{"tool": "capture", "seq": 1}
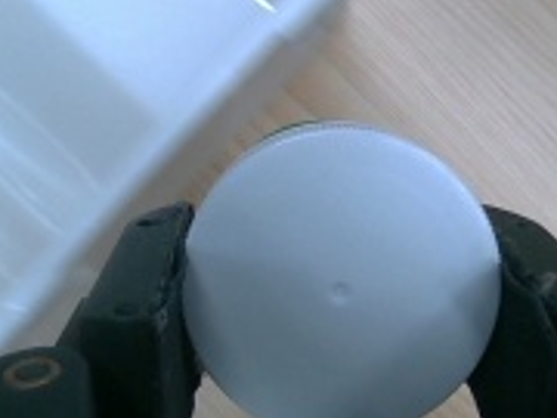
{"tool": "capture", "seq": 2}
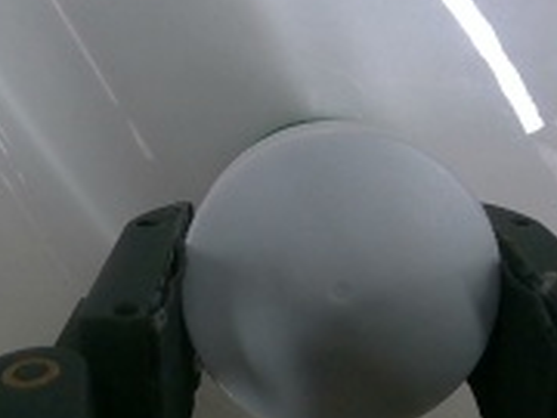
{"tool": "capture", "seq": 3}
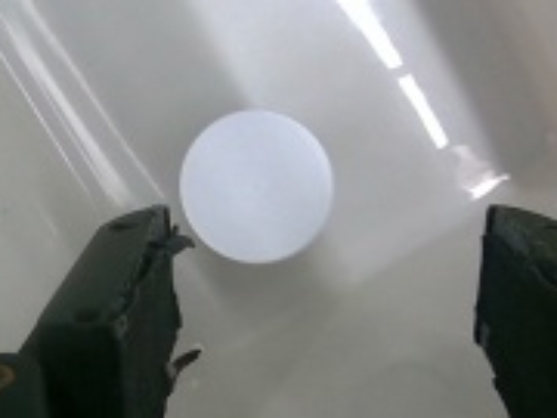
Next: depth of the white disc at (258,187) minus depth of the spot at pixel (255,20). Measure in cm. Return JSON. {"answer_cm": -4.8}
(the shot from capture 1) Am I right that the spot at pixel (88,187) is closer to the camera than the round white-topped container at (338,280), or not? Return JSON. {"answer": false}
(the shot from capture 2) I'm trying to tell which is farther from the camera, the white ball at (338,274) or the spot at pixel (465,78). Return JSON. {"answer": "spot at pixel (465,78)"}
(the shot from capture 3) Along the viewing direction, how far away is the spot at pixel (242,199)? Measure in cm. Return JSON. {"answer_cm": 17.6}
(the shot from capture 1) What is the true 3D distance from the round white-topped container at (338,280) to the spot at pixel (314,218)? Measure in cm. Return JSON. {"answer_cm": 0.8}
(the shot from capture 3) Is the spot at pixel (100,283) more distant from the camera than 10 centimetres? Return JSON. {"answer": false}
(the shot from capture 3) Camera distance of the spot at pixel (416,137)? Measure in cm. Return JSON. {"answer_cm": 22.8}
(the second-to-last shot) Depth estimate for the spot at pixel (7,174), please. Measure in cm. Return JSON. {"answer_cm": 14.0}
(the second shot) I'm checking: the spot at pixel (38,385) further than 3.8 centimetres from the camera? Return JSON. {"answer": true}
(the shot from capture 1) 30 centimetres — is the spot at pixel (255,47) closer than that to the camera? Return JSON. {"answer": true}
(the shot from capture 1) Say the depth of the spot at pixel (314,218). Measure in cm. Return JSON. {"answer_cm": 8.4}
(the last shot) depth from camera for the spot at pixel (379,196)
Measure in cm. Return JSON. {"answer_cm": 23.0}
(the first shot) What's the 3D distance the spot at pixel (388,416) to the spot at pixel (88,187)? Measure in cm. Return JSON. {"answer_cm": 21.1}
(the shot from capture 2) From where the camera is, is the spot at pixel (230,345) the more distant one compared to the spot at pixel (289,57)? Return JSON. {"answer": false}
